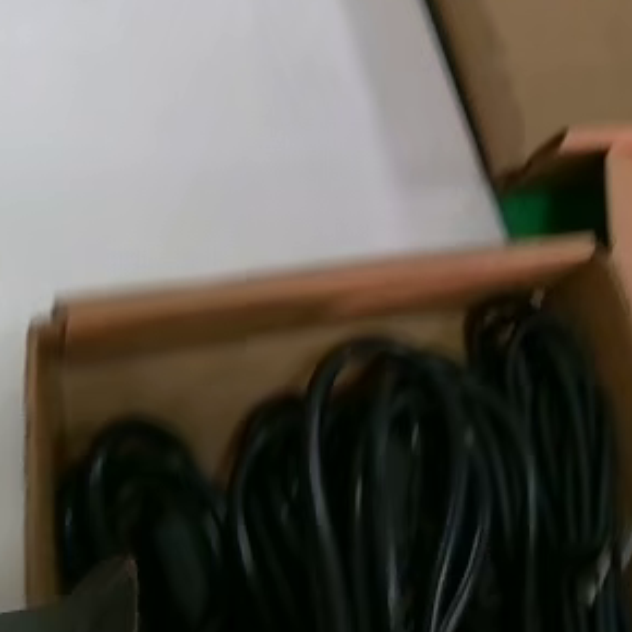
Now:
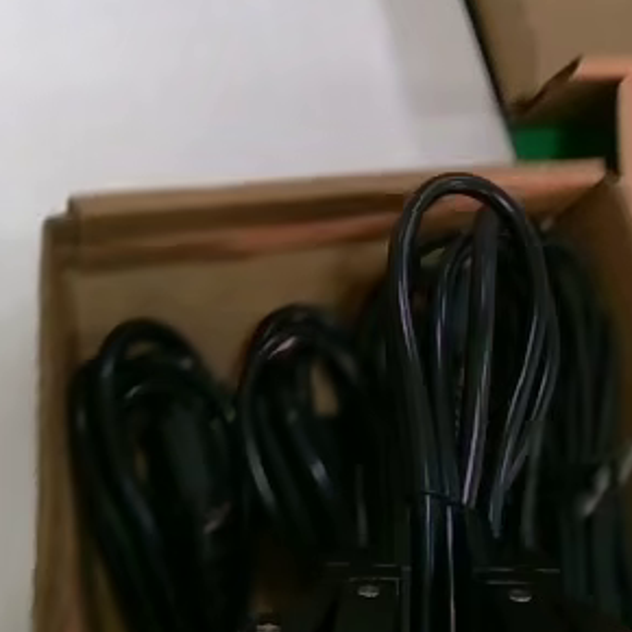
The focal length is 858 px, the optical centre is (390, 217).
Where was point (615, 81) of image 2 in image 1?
[602, 152]
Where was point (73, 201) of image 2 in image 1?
[58, 305]
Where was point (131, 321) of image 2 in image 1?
[120, 418]
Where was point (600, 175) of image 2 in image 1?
[590, 249]
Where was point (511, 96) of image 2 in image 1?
[498, 168]
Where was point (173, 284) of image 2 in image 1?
[162, 376]
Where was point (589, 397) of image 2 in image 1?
[587, 478]
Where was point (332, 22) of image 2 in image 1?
[316, 97]
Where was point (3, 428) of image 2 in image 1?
out of view
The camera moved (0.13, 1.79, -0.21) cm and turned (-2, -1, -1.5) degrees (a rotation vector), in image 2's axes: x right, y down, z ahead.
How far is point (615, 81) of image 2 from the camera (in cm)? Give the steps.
In image 1: (602, 152)
Lens distortion: small
Without the rotation = (602, 152) rotated by (2, 1, 1.5) degrees = (621, 127)
Disparity in y = 127 - 81 = 46 px
Pixels from centre = 127 - 217 = -90 px
Depth = (focal length * move down - pixels from centre * move ahead) / disparity = (858 * 1.79 - (-90) * (-0.21)) / 46 = (1535.82 - 18.9) / 46 = 1516.92 / 46 = 33.0 cm
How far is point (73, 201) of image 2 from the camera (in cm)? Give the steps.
In image 1: (58, 305)
Lens distortion: small
Without the rotation = (58, 305) rotated by (2, 1, 1.5) degrees = (74, 266)
Disparity in y = 266 - 201 = 65 px
Pixels from centre = 266 - 217 = 49 px
Depth = (focal length * move down - pixels from centre * move ahead) / disparity = (858 * 1.79 - 49 * (-0.21)) / 65 = (1535.82 - (-10.29)) / 65 = 1546.11 / 65 = 23.8 cm
